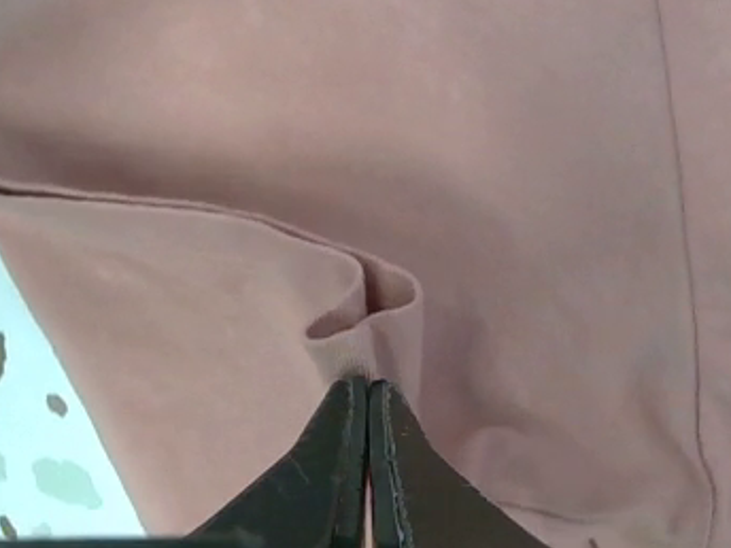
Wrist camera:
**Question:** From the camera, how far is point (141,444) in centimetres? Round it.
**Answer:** 24

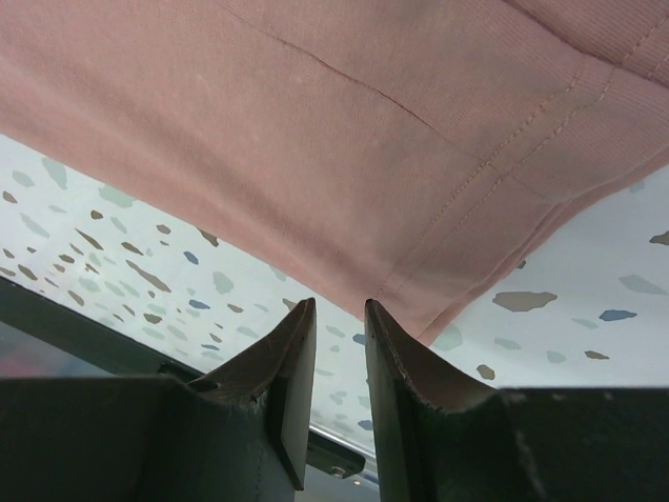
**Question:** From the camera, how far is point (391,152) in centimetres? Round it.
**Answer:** 13

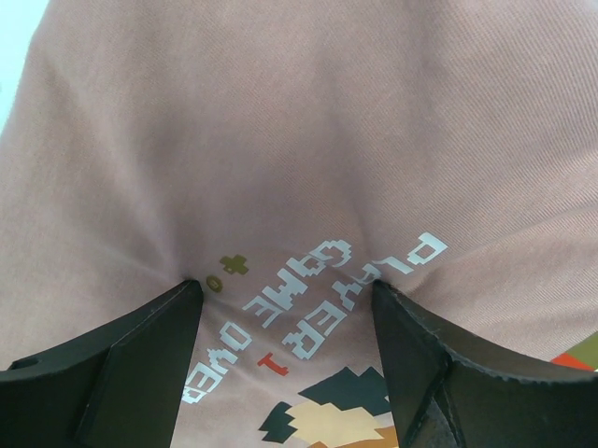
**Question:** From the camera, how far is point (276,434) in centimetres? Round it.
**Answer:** 18

